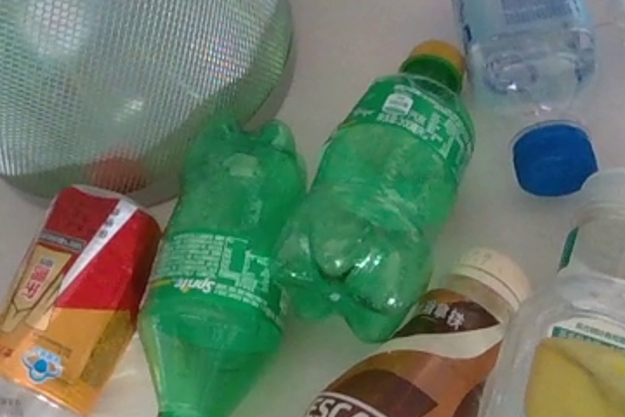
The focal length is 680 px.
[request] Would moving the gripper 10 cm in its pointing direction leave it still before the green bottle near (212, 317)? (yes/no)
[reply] Yes.
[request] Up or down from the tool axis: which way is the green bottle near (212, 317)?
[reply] Down.
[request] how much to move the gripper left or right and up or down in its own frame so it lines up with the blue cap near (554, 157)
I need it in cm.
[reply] 13.6 cm right / 6.8 cm down.
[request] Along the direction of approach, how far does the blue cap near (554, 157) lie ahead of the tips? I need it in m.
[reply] ~0.183 m.
